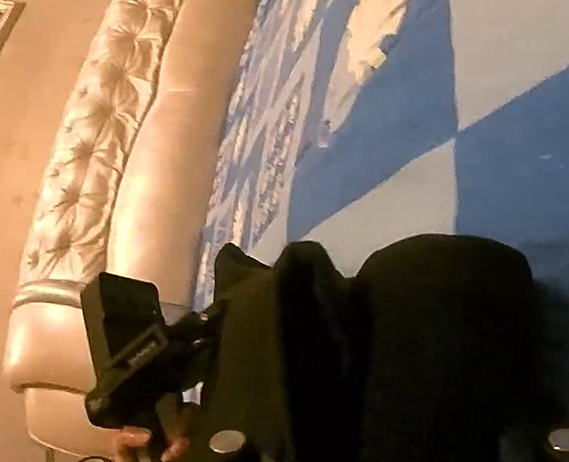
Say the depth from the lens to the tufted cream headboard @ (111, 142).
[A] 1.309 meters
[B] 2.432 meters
[A]

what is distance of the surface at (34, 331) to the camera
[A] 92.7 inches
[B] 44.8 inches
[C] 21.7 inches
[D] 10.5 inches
[B]

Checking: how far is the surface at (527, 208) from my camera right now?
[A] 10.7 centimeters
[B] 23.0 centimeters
[A]

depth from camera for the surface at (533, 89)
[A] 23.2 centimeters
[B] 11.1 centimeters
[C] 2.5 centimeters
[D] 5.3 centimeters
[B]

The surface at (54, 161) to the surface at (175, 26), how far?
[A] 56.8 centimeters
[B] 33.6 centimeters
[A]

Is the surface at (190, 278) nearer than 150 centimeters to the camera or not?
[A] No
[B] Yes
[B]

